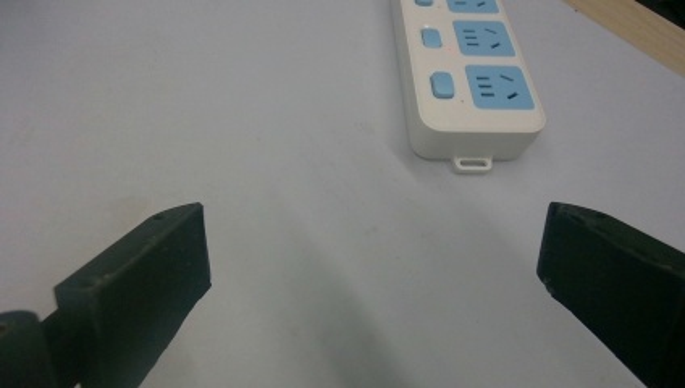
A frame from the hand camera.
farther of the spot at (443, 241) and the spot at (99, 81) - The spot at (99, 81)
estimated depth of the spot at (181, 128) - 216 mm
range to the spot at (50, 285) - 168 mm
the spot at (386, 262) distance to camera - 177 mm
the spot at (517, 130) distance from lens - 186 mm
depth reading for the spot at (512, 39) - 221 mm
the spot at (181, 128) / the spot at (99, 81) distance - 76 mm
